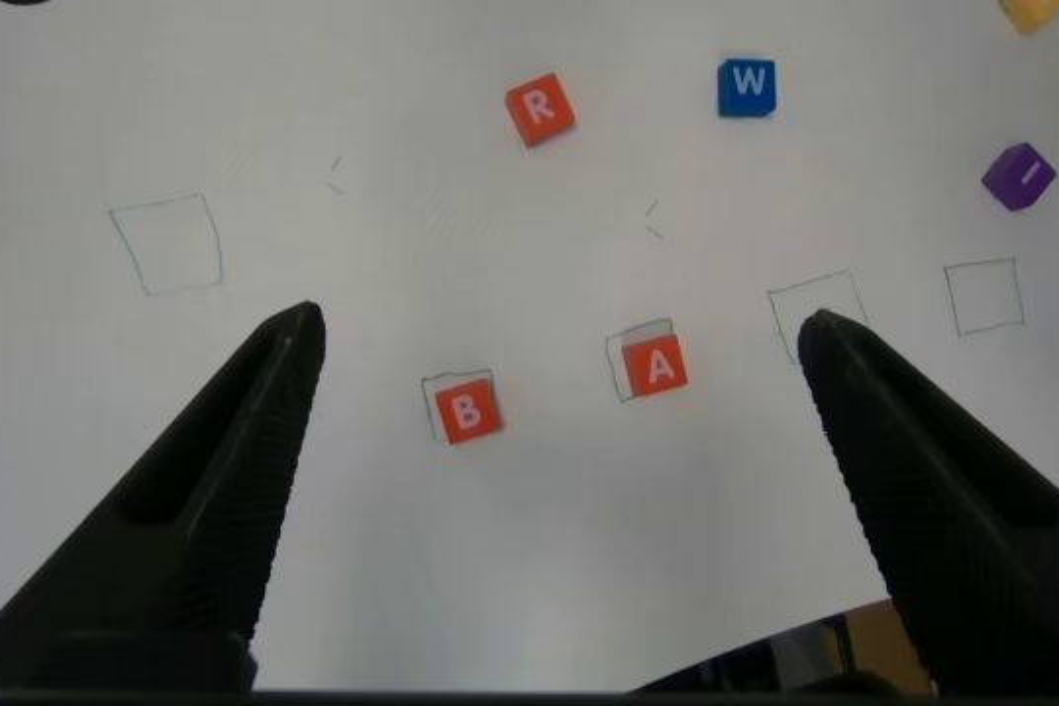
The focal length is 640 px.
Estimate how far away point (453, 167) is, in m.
0.364
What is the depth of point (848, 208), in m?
0.396
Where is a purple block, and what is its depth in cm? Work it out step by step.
Position in the image: (1018, 177)
Opposite edges: (999, 157), (1038, 196)
Size in the image = sqrt((1038 - 999)^2 + (196 - 157)^2) = 55 px
Actual size: about 3.4 cm
Distance = focal length * actual size / size in the image = 640 * 3.4 / 55 = 39.6 cm
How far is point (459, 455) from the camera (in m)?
0.364
